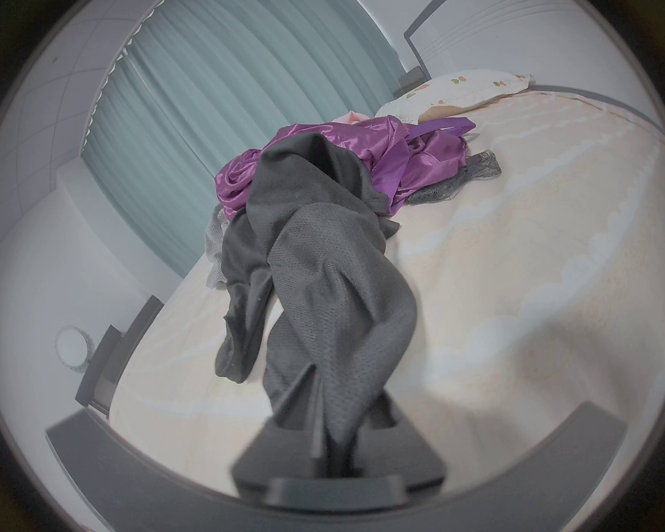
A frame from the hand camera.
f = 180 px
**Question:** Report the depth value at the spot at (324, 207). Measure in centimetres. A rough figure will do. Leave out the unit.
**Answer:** 10

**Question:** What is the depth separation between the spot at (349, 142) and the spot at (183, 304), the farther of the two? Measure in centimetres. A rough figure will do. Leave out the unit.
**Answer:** 26

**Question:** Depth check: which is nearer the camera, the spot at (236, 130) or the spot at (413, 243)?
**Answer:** spot at (413, 243)

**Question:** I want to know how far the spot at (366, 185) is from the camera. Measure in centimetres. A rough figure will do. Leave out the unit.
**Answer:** 15

